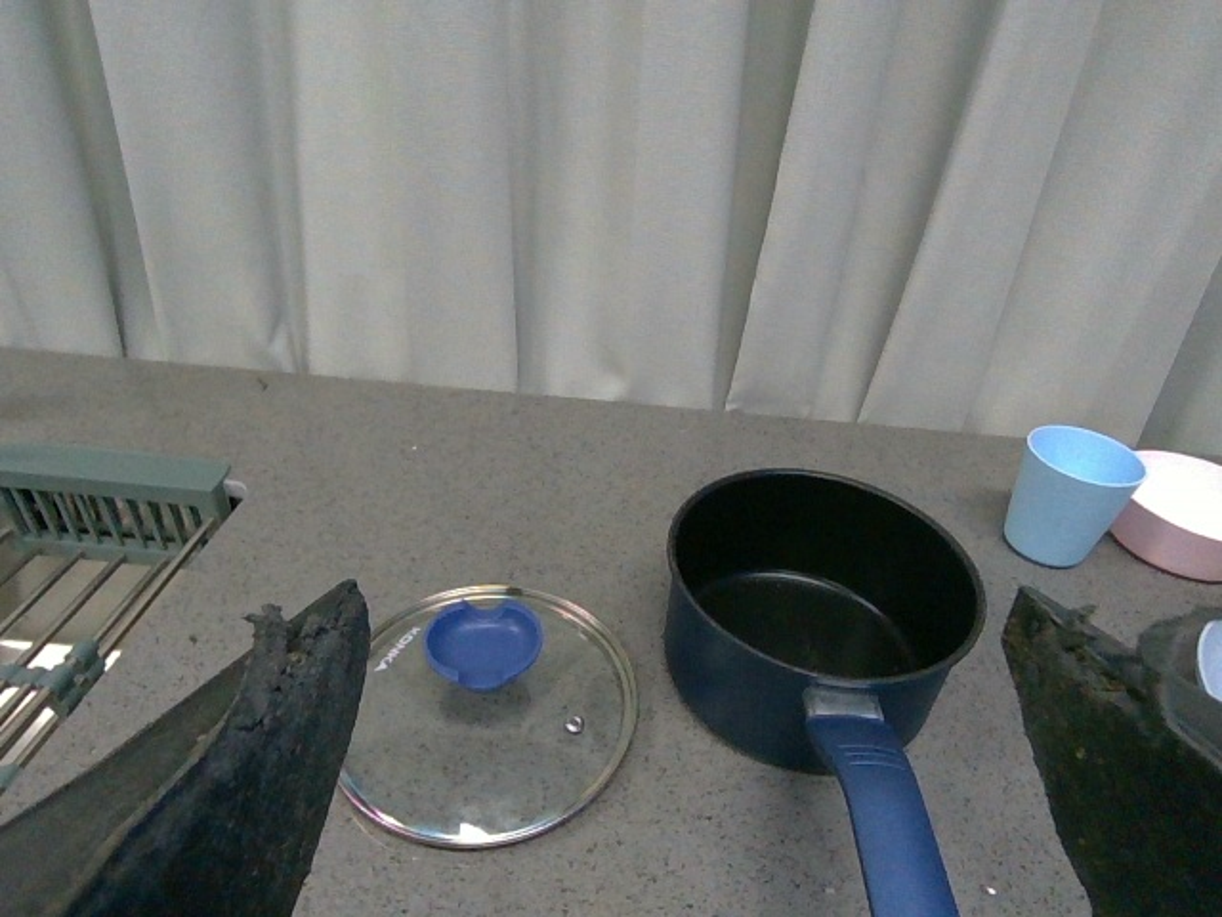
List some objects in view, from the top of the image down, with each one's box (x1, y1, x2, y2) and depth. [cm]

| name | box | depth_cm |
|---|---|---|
| light blue cup | [1004, 426, 1146, 567] | 51.1 |
| gray dish rack | [0, 445, 233, 793] | 62.1 |
| pink bowl | [1111, 451, 1222, 583] | 59.6 |
| dark blue saucepan | [664, 470, 985, 917] | 48.6 |
| glass pot lid | [340, 585, 638, 848] | 41.6 |

